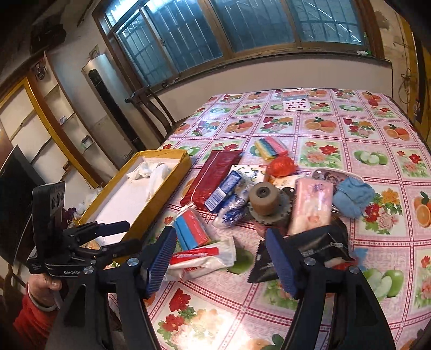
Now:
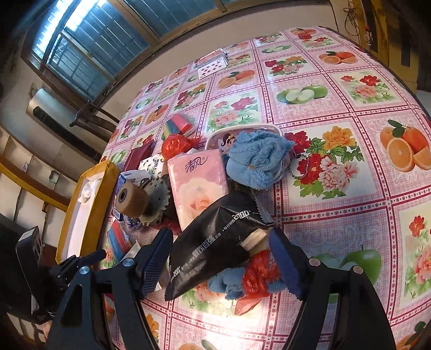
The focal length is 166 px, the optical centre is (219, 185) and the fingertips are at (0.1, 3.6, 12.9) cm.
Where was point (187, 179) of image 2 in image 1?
[311, 197]
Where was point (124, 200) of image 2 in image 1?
[267, 196]
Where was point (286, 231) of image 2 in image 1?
[355, 250]
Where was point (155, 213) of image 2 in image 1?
[276, 216]
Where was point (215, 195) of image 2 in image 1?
[323, 215]
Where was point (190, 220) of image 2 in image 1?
[304, 228]
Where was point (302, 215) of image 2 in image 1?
[365, 241]
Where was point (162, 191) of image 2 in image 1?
[283, 199]
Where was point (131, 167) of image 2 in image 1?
[217, 166]
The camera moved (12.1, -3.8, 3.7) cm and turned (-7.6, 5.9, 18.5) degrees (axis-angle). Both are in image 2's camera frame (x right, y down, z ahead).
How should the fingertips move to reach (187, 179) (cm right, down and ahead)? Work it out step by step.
In image 1: (311, 197)
Lens distortion: too large to triangulate
Estimated depth ~ 16.0 cm
Right of the camera = (x - centre x) * depth / focal length = (187 - 219) * 16.0 / 166 = -3.1 cm
Down from the camera = (y - centre y) * depth / focal length = (179 - 185) * 16.0 / 166 = -0.6 cm
Offset = (right, down, depth) - fingertips = (-3.1, -0.6, 16.0) - (0.1, 3.6, 12.9) = (-3.2, -4.2, 3.1) cm
Between the fingers? no
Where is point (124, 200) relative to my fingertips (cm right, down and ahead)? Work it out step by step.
In image 1: (267, 196)
Lens distortion: too large to triangulate
Estimated depth ~ 13.9 cm
Right of the camera ~ -9.1 cm
Down from the camera ~ 1.4 cm
Offset = (right, down, depth) - fingertips = (-9.1, 1.4, 13.9) - (0.1, 3.6, 12.9) = (-9.2, -2.2, 1.0) cm
Between the fingers? no
